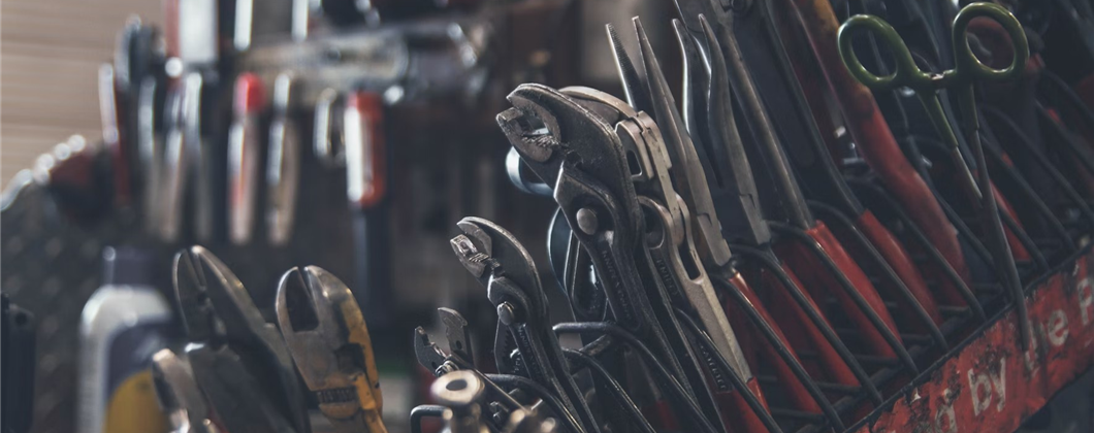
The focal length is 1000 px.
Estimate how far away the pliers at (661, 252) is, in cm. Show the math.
Edge pixels: (580, 87), (768, 432)
Physical size parallel to the image plane ≈ 20.7 cm
Size in the image = √((768 - 580)² + (432 - 87)²) = 393 px
Depth = focal length × physical size / size in the image = 1000 × 20.7 / 393 = 52.7 cm
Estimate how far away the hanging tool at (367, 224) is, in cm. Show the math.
Edge pixels: (362, 90), (375, 326)
Physical size parallel to the image plane ≈ 34.5 cm
Size in the image = √((375 - 362)² + (326 - 90)²) = 236 px
Depth = focal length × physical size / size in the image = 1000 × 34.5 / 236 = 146.2 cm
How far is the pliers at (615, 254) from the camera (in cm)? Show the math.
Edge pixels: (531, 84), (725, 432)
Physical size parallel to the image plane ≈ 20.7 cm
Size in the image = √((725 - 531)² + (432 - 84)²) = 398 px
Depth = focal length × physical size / size in the image = 1000 × 20.7 / 398 = 52.0 cm
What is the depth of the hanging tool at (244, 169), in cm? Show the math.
Edge pixels: (250, 71), (241, 245)
Physical size parallel to the image plane ≈ 27.0 cm
Size in the image = √((250 - 241)² + (245 - 71)²) = 174 px
Depth = focal length × physical size / size in the image = 1000 × 27.0 / 174 = 155.2 cm
